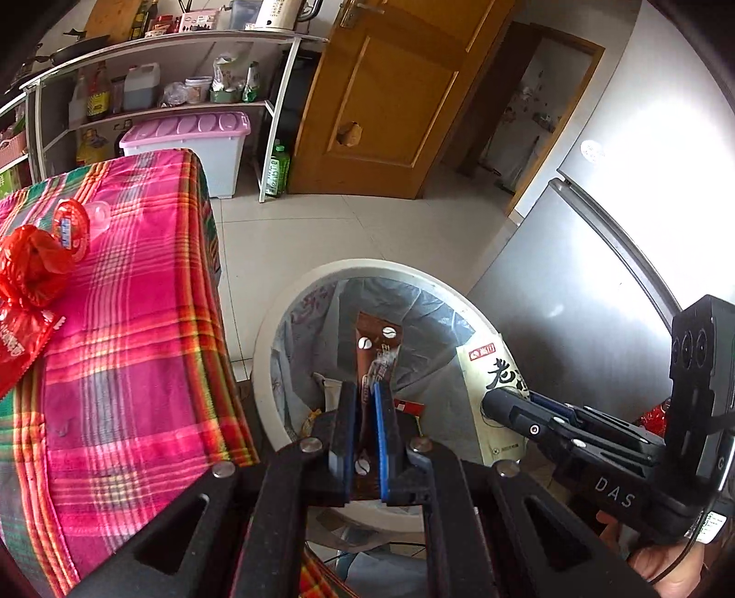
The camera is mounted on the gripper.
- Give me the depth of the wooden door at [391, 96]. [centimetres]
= 95.9
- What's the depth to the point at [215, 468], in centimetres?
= 6.5
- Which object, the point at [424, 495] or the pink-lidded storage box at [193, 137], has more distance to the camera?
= pink-lidded storage box at [193, 137]
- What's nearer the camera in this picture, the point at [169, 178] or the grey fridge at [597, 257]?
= point at [169, 178]
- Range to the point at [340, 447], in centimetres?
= 7.9
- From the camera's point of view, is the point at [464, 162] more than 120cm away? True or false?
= true
